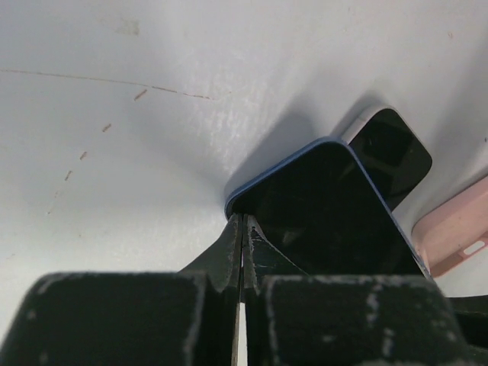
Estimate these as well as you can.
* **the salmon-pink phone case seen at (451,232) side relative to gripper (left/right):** right
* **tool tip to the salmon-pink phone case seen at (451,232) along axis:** 4.6 cm
